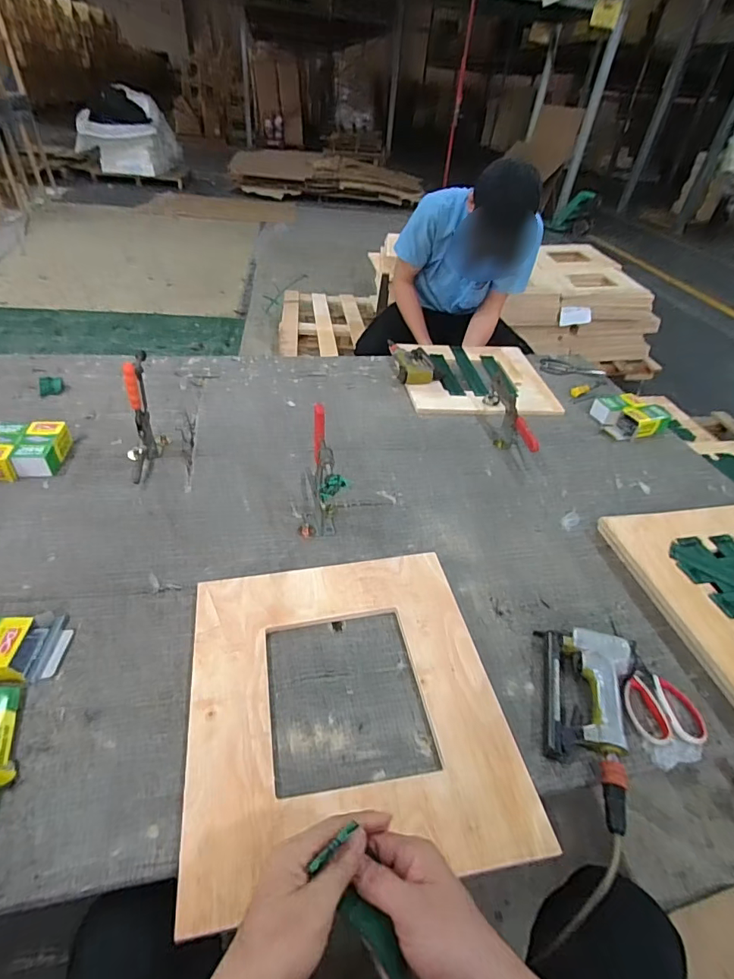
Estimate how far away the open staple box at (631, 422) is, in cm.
123.1
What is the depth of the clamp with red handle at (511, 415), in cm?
113.8
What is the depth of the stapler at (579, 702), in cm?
64.4
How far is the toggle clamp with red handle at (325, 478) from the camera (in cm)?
79.2
